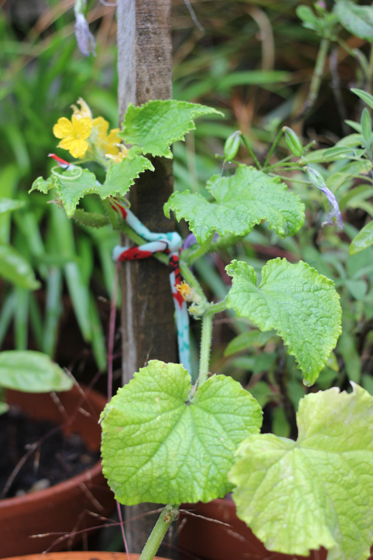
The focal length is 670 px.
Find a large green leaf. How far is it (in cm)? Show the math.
Position in the image: (174, 435)
Edge pixels: (103, 468), (253, 398)
Size in pixels = sqrt((253 - 103)^2 + (468 - 398)^2) = 166 px
Actual size ≈ 9.7 cm
Distance from the camera = focal length * actual size / size in pixels = 670 * 9.7 / 166 = 39.2 cm
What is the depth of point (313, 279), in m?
0.43
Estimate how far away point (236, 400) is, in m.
0.40
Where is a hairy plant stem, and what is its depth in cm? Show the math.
Position in the image: (208, 340)
Edge pixels: (199, 385), (213, 304)
Size in pixels = sqrt((213 - 199)^2 + (385 - 304)^2) = 82 px
Actual size ≈ 5.3 cm
Distance from the camera = focal length * actual size / size in pixels = 670 * 5.3 / 82 = 43.3 cm
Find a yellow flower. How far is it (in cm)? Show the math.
Position in the image: (107, 140)
Edge pixels: (93, 118), (120, 161)
Size in pixels = sqrt((120 - 93)^2 + (161 - 118)^2) = 51 px
Actual size ≈ 3.6 cm
Distance from the camera = focal length * actual size / size in pixels = 670 * 3.6 / 51 = 47.3 cm
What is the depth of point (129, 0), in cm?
47.1
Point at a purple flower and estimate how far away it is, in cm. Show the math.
Position in the image: (328, 195)
Edge pixels: (311, 167), (342, 229)
Size in pixels = sqrt((342 - 311)^2 + (229 - 167)^2) = 69 px
Actual size ≈ 4.7 cm
Distance from the camera = focal length * actual size / size in pixels = 670 * 4.7 / 69 = 45.6 cm
